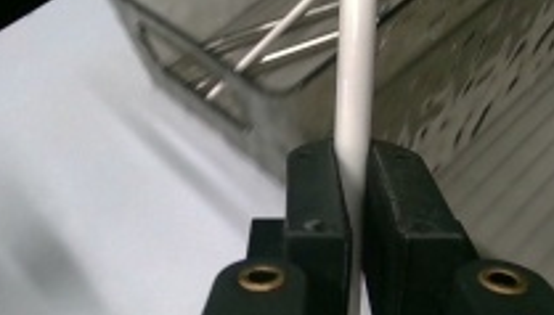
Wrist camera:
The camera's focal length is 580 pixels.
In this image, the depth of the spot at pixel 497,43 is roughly 23.7cm.
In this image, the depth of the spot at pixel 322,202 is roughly 7.8cm.
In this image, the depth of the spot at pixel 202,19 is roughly 35.6cm.
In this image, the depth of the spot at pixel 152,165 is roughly 30.8cm.
